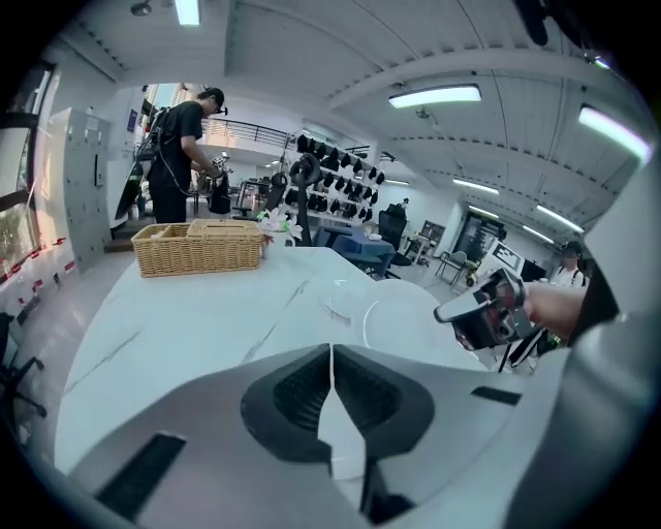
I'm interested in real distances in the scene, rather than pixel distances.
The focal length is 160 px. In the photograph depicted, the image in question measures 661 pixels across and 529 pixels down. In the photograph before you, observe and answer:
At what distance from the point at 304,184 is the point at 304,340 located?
2.190 feet

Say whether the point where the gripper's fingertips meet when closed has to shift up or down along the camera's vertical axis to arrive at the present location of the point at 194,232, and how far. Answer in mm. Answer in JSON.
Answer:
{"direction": "up", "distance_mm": 132}

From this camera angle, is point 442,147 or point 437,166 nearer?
point 442,147

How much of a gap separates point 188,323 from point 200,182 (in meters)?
3.428

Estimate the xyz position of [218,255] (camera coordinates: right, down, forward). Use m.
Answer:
(-0.261, -0.029, 0.321)

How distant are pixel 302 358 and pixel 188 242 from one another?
0.358 metres

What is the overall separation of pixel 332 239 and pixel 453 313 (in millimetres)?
1219

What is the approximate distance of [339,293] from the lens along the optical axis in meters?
0.391

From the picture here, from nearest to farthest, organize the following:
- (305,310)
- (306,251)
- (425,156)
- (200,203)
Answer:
(305,310) < (306,251) < (200,203) < (425,156)

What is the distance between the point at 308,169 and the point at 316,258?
0.555 metres

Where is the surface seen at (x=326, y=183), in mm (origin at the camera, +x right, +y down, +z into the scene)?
(-44, -1519, 2590)

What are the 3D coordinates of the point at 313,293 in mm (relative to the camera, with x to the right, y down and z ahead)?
(-38, 62, 365)

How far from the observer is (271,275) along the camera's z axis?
39.1 cm

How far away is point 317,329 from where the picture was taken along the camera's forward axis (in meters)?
0.270

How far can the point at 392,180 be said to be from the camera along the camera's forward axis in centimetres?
489.6

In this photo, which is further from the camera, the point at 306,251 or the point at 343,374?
the point at 306,251

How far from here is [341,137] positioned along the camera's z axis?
3.536 metres

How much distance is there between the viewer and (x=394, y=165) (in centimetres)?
450.3

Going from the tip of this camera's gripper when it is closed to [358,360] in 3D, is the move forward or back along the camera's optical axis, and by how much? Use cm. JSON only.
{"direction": "back", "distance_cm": 2.7}

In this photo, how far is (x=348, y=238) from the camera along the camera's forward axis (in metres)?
1.443

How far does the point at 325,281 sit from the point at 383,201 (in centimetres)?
573.2

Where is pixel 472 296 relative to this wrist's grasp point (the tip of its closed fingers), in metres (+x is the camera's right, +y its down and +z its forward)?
(0.175, -0.017, 0.046)

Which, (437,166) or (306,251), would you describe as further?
(437,166)

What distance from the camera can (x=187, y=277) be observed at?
284 mm

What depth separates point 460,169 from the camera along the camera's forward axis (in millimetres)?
2974

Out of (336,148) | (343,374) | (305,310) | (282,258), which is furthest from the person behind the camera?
(336,148)

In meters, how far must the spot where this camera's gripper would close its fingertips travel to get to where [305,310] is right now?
0.207
